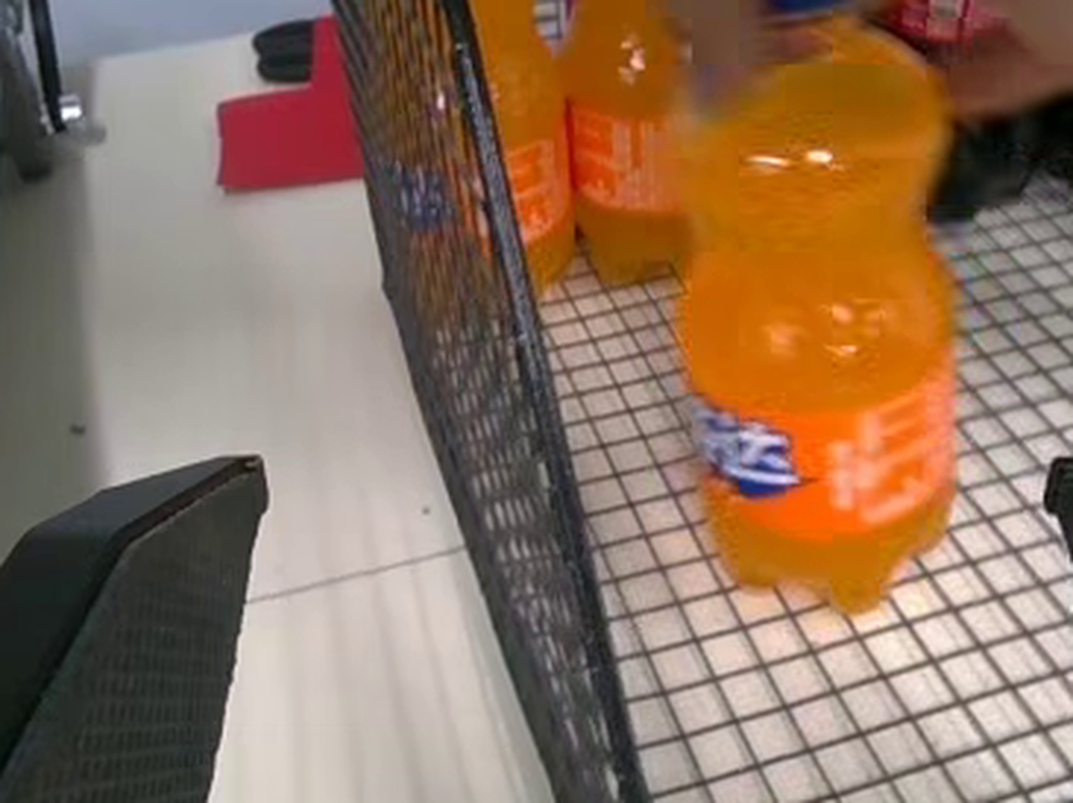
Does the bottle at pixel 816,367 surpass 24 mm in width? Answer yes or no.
yes
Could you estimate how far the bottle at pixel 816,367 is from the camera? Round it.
Roughly 9 in.
